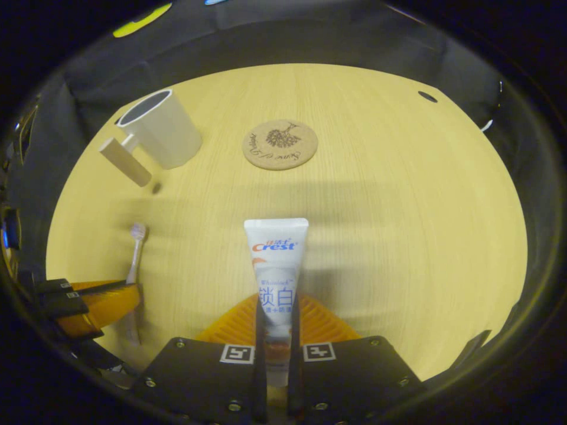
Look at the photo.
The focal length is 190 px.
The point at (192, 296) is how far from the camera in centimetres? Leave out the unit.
14.4
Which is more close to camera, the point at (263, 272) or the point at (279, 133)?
point at (263, 272)
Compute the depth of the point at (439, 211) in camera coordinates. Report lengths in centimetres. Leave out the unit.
16.2
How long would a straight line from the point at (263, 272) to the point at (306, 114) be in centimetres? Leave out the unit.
24.4
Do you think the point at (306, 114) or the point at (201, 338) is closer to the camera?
point at (201, 338)
